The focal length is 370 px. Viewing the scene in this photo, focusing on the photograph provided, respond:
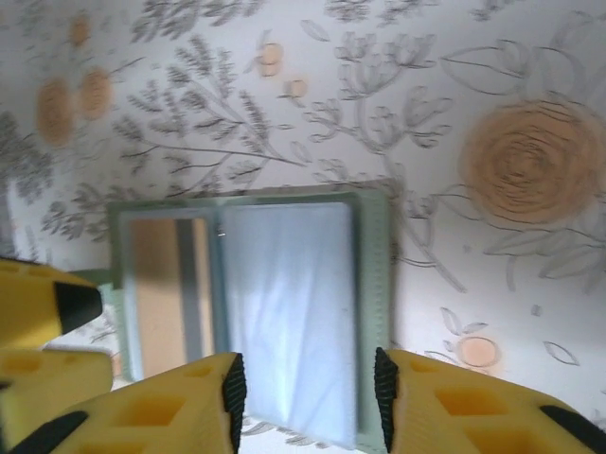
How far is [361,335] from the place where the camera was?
147 millimetres

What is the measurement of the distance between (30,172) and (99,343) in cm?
12.6

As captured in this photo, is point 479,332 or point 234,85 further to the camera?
point 234,85

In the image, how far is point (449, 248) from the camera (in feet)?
0.423

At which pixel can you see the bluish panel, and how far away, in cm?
(285,303), 16.2 cm

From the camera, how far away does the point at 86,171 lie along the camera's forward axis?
22.0 cm

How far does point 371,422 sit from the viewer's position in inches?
5.80

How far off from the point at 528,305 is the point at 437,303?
2.8 cm

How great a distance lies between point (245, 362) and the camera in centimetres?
17.1

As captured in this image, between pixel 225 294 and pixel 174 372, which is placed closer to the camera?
pixel 174 372

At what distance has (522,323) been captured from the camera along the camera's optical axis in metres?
0.121

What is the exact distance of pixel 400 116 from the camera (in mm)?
133

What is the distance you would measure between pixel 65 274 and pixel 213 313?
0.081 metres

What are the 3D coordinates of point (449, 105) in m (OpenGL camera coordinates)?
(0.049, 0.041, -0.125)

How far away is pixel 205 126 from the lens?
174 millimetres

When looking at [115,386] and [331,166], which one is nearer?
[331,166]

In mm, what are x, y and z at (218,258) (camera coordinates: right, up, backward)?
(-40, -15, -171)
